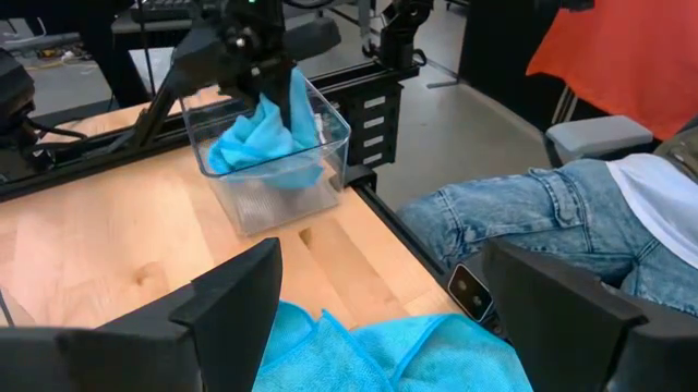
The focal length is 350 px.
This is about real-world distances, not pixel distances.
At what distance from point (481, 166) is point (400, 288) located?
55.91 inches

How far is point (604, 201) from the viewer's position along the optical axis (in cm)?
65.4

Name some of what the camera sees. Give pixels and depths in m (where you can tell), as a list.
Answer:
- clear basket (332, 130)
- blue towel (262, 137): 0.358 m

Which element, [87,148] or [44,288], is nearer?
[44,288]

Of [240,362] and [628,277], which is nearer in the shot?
[240,362]

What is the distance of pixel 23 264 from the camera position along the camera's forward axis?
1.256 ft

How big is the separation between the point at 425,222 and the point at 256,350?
0.581 meters

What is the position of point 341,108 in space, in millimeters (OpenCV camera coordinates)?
(-19, -165, 640)

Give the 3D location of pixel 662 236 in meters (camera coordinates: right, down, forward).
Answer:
(0.534, 0.064, 0.602)

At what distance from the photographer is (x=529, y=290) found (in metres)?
0.084

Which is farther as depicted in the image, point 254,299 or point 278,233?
point 278,233

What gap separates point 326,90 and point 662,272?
64.2 centimetres

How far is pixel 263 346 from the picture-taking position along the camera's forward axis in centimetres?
9.1

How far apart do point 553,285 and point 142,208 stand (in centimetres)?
47.9

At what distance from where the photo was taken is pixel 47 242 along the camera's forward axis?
15.92 inches

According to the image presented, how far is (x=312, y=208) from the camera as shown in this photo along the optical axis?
421 mm

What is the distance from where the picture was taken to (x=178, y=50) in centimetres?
30.5

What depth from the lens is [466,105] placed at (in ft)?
6.728
